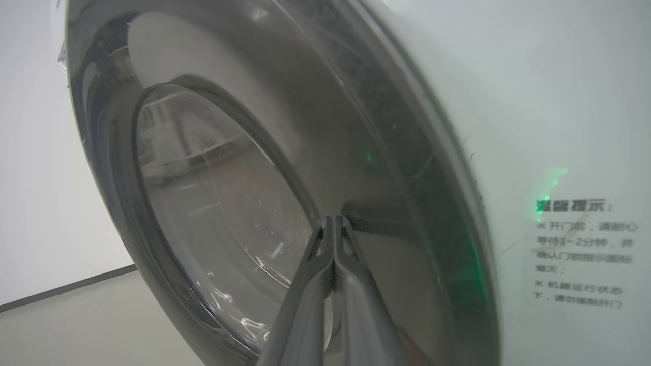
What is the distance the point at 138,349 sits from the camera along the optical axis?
89.7 centimetres

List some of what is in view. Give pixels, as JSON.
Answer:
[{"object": "washing machine door", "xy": [214, 203]}]
